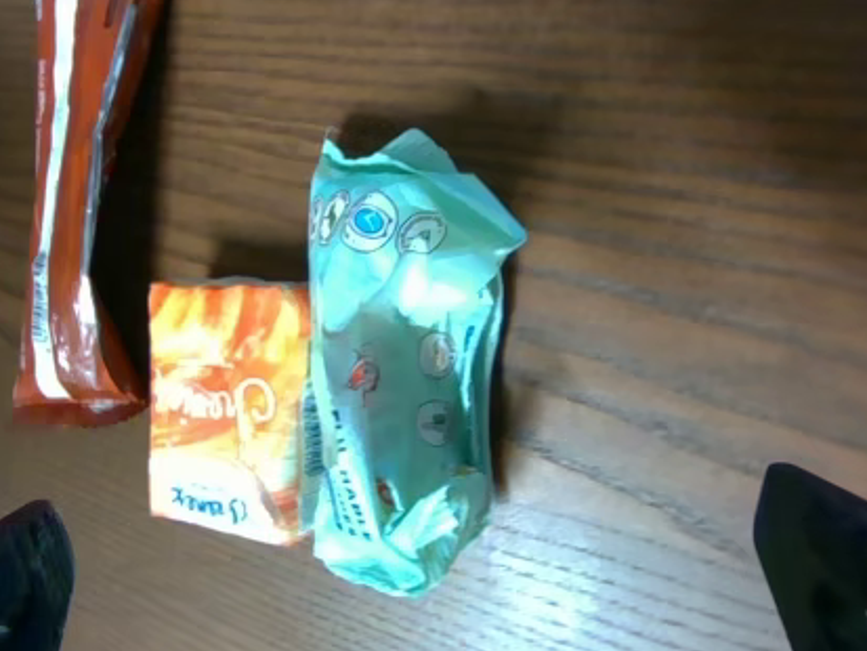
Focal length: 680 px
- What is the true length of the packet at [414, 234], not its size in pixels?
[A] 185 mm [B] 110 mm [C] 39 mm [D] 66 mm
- [B] 110 mm
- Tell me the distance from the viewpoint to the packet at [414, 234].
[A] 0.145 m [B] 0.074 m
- [A] 0.145 m
